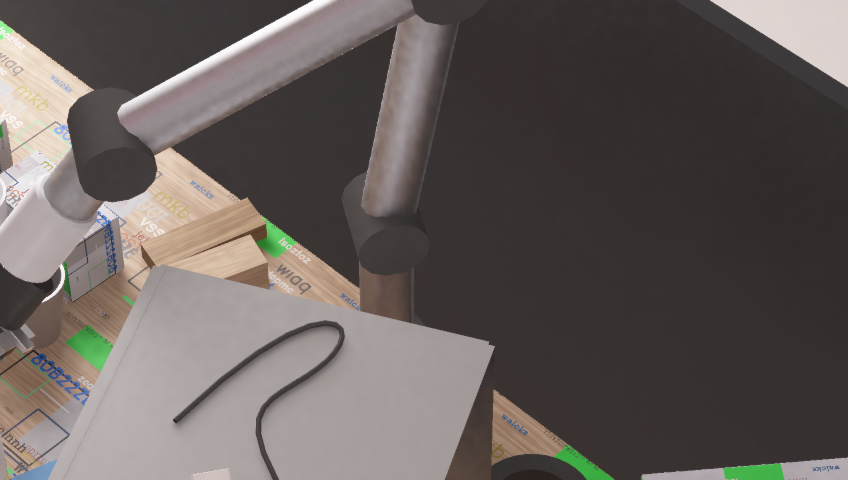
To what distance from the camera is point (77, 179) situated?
2344 mm

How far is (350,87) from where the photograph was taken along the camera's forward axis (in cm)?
281.9

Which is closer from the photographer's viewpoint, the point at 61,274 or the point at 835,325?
the point at 835,325

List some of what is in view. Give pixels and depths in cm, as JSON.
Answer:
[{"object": "block", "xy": [205, 234], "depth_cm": 273.1}]

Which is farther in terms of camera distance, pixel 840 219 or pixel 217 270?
pixel 217 270

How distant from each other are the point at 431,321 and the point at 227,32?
371 mm

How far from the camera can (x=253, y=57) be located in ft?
7.534

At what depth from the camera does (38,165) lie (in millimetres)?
2718

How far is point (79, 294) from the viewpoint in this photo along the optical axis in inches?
106.28

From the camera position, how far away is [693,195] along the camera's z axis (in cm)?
249.1

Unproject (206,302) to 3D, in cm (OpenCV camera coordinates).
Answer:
(-17.5, 5.0, 227.1)

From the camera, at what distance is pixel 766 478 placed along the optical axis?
2194mm

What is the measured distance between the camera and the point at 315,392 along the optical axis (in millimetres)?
2210

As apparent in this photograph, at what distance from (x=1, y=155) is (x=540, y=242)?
54.0cm

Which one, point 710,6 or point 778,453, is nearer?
point 710,6

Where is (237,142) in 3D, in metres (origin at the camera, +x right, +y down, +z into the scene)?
(-0.202, -0.106, 3.060)

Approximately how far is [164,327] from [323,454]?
18.2 cm

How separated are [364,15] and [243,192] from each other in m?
0.861
